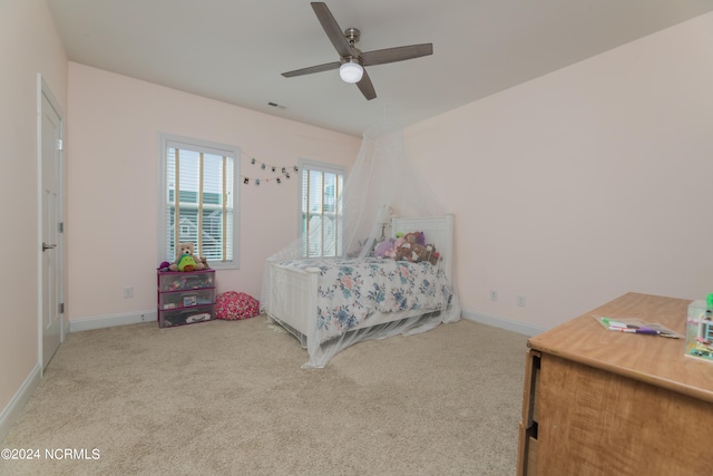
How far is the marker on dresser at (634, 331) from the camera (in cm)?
100.4
